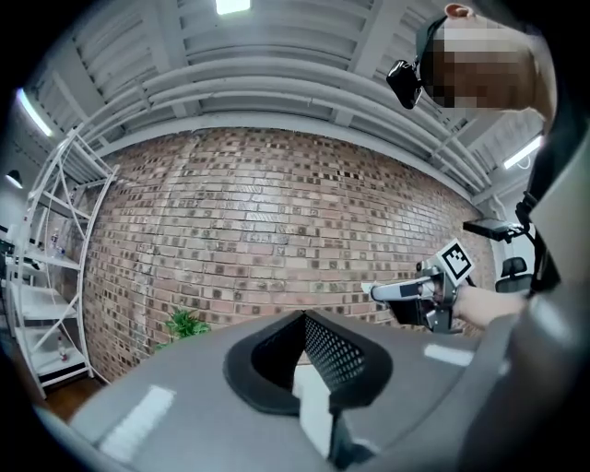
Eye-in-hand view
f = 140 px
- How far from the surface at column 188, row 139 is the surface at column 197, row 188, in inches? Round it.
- The surface at column 197, row 188 and the surface at column 188, row 139 sit about 23 inches from each other.
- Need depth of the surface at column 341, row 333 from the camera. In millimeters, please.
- Relative to the camera, the surface at column 341, row 333 sits at a depth of 70 millimeters.
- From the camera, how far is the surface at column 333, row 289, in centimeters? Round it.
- The camera sees the surface at column 333, row 289 at a depth of 69 centimeters.
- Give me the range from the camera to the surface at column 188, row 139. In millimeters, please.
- Relative to the camera, the surface at column 188, row 139 sits at a depth of 836 millimeters.
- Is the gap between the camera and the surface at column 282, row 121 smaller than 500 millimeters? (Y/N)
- N.
